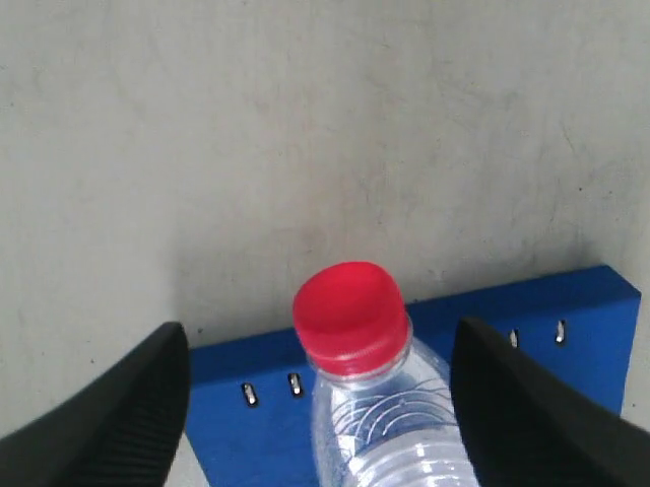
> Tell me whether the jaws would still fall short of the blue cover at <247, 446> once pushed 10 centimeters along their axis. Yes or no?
No.
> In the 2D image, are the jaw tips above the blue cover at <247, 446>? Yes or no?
Yes.
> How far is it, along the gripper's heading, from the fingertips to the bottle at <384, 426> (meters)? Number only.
0.022
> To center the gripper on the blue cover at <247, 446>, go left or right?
left
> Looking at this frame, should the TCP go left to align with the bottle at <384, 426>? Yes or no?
No.
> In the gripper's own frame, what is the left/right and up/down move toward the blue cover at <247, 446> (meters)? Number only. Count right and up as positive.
(-0.031, -0.094)
